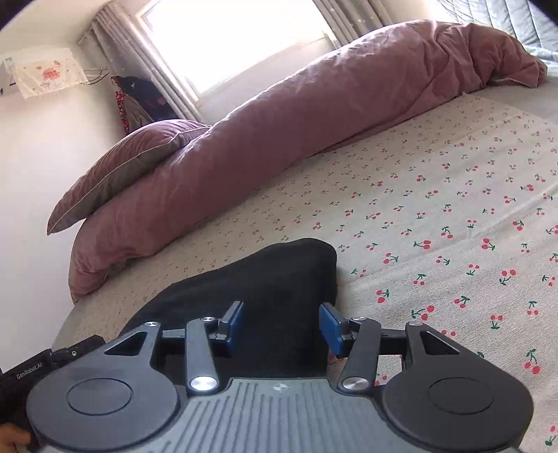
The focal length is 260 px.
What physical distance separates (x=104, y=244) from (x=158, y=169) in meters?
0.26

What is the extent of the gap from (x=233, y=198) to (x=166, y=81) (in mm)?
2074

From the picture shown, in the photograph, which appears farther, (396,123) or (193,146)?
(193,146)

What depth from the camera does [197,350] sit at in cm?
7.1

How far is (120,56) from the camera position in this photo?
1598 millimetres

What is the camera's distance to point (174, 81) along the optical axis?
181.1 cm

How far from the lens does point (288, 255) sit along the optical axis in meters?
0.24

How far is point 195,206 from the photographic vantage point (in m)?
0.53

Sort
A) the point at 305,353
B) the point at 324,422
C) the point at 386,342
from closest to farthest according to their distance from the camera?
the point at 324,422 → the point at 386,342 → the point at 305,353

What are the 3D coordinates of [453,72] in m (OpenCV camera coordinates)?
(0.377, -0.380, 0.384)

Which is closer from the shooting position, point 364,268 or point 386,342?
point 386,342

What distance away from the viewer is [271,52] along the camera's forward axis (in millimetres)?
1755

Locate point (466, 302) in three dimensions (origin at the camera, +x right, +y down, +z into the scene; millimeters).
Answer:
(133, 43, 151)

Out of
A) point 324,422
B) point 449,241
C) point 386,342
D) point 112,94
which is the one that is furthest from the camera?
point 112,94

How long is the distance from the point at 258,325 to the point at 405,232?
0.17 metres

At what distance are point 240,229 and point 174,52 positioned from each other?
91.12 inches

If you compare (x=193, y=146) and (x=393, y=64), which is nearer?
(x=393, y=64)

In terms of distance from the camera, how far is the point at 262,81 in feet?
6.27

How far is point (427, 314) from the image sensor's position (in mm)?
165

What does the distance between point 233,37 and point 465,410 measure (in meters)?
2.48

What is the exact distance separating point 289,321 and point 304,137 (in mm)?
405

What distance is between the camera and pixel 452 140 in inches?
12.28

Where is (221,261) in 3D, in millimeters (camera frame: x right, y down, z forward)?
(-98, 28, 396)
